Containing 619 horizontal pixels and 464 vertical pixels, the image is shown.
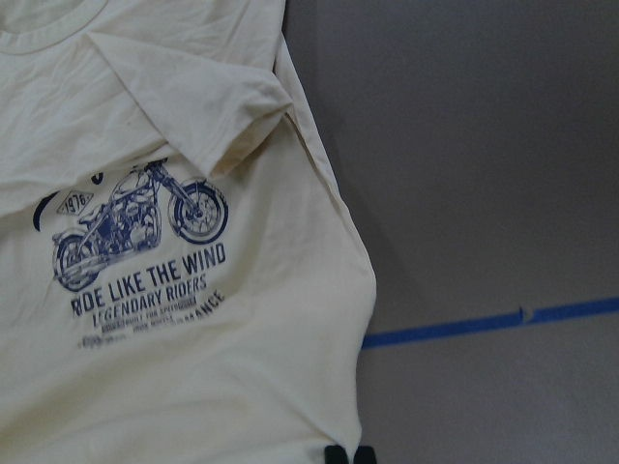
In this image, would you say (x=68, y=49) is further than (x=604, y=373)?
Yes

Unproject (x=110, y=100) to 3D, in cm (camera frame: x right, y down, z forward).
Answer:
(-16.9, -11.0, 37.7)

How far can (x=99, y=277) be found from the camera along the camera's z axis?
378 millimetres

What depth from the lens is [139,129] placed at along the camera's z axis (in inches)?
14.52

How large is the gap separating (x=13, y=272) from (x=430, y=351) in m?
0.365

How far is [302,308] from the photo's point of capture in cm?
32.6

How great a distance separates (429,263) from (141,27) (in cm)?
30.3

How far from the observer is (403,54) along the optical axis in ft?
1.109

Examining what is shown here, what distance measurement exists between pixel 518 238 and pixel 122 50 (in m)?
0.347

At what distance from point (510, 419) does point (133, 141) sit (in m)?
0.362

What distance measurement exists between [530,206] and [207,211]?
0.800 ft

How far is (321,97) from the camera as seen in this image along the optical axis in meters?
0.350

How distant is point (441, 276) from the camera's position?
0.334 m

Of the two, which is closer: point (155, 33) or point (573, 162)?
point (573, 162)

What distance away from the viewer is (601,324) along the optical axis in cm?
31.3

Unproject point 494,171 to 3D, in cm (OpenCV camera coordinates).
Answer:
(13.4, -4.3, 32.6)

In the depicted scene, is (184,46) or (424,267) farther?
(184,46)

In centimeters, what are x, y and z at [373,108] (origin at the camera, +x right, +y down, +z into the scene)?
(4.8, -9.3, 34.3)

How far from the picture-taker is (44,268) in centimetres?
39.1

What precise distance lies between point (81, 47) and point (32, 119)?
0.256 feet

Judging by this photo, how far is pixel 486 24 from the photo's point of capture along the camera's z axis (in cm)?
32.6
